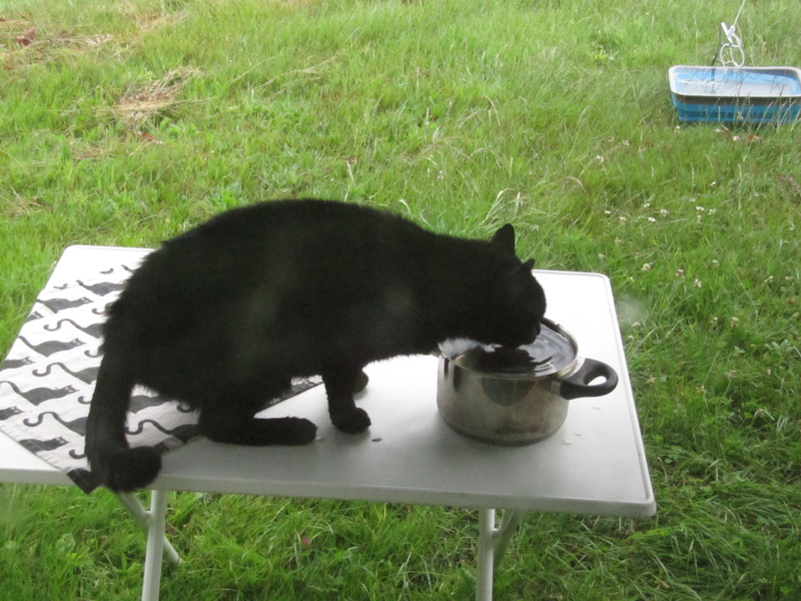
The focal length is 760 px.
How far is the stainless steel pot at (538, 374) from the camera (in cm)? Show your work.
Endpoints: (438, 410), (615, 370)
Physical span ~ 29.2 cm
Span in the image = sqrt((615 - 438)**2 + (410 - 370)**2) = 181 px
Depth = focal length * physical span / span in the image = 760 * 29.2 / 181 = 122.6 cm
